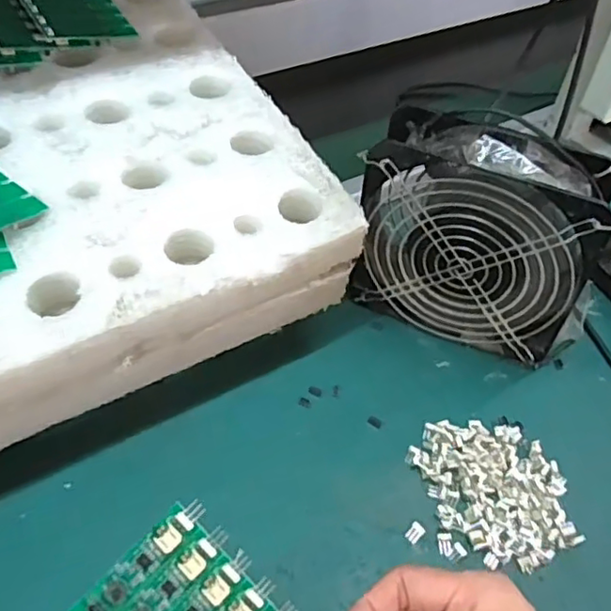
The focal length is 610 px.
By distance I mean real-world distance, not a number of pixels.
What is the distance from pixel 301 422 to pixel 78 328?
162 mm

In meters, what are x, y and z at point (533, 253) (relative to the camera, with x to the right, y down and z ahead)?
(0.139, -0.032, 0.361)

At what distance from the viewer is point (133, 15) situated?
44.6 centimetres

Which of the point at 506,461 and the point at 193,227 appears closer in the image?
the point at 193,227

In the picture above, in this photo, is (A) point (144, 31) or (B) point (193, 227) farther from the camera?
(A) point (144, 31)

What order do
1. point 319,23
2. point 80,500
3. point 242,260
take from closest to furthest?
point 242,260, point 80,500, point 319,23

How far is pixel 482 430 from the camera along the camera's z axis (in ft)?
1.288

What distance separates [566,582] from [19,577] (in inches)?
11.57

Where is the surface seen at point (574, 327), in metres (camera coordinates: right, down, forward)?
(0.183, 0.015, 0.404)

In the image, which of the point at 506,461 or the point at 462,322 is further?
the point at 462,322

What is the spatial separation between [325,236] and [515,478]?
0.188 metres

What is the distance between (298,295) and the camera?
36.7 cm

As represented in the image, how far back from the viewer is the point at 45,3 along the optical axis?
1.350 feet

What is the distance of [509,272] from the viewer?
0.379 metres

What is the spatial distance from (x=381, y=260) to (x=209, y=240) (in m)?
0.135

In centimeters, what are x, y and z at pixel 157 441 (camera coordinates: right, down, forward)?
(-9.1, 8.3, 38.8)

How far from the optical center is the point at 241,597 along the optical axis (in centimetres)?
25.1

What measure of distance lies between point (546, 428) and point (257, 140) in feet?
0.869

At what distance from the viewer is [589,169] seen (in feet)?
1.181

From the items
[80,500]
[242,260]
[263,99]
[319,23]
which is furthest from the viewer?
[319,23]

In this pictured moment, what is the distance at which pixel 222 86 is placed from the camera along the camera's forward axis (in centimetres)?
41.8

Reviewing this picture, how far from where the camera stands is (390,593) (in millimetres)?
273

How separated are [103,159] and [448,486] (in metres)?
0.283
